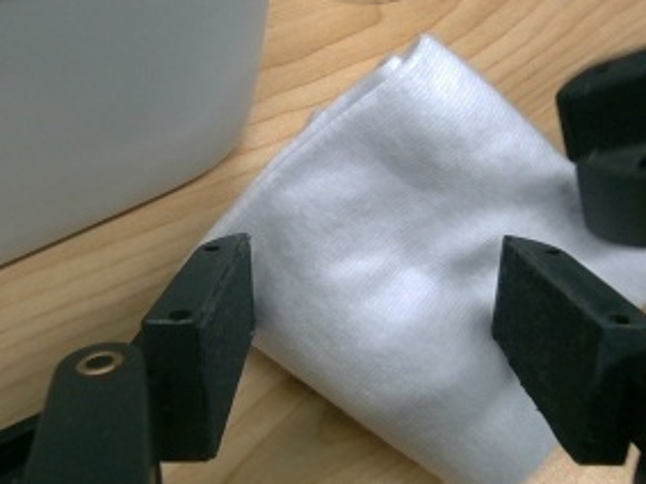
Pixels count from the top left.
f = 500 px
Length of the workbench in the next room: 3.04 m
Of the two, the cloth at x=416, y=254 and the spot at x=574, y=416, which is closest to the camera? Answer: spot at x=574, y=416
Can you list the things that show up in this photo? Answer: Folded cloth, whitish container, black gripper parts, wooden surface
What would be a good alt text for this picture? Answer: A close-up of a folded pale cloth on a wooden surface between black gripper fingers.
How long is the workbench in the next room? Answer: 3.04 m
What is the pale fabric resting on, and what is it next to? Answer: The fabric is on a wood-grain surface, next to a smooth whitish container.
